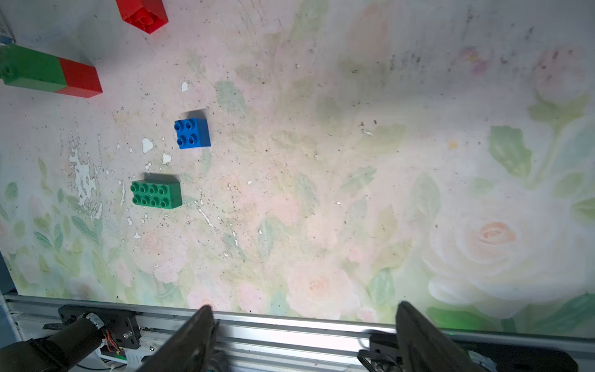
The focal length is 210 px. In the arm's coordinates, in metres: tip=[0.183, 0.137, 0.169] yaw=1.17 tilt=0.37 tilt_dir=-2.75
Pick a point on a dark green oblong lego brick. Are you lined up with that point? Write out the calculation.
Dark green oblong lego brick: at (158, 194)
Going straight down, the gripper lands at: (338, 209)
Gap right in the picture ≈ -0.245 m
Gap up in the picture ≈ 0.006 m
Picture right, in the arm's axes = (cos(yaw), sin(yaw)) = (cos(1.17), sin(1.17)) = (0.390, 0.921)
Picture up, in the arm's axes = (-sin(yaw), cos(yaw)) = (-0.921, 0.390)
Move = gap right × picture right + gap up × picture up = -0.245 × (0.390, 0.921) + 0.006 × (-0.921, 0.390) = (-0.101, -0.223) m
New position = tip + move = (0.183, 0.137) + (-0.101, -0.223) = (0.082, -0.086) m
Distance to move = √((-0.101)² + (-0.223)²) = 0.245 m
Lined up (within 0.02 m)? 0.245 ≥ 0.02, so no
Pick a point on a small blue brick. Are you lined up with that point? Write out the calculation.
Small blue brick: at (191, 128)
Going straight down, the gripper lands at: (338, 209)
Gap right in the picture ≈ -0.178 m
Gap up in the picture ≈ 0.086 m
Picture right, in the arm's axes = (cos(yaw), sin(yaw)) = (cos(1.17), sin(1.17)) = (0.390, 0.921)
Picture up, in the arm's axes = (-sin(yaw), cos(yaw)) = (-0.921, 0.390)
Move = gap right × picture right + gap up × picture up = -0.178 × (0.390, 0.921) + 0.086 × (-0.921, 0.390) = (-0.149, -0.130) m
New position = tip + move = (0.183, 0.137) + (-0.149, -0.130) = (0.034, 0.007) m
Distance to move = √((-0.149)² + (-0.130)²) = 0.198 m
Lined up (within 0.02 m)? 0.198 ≥ 0.02, so no
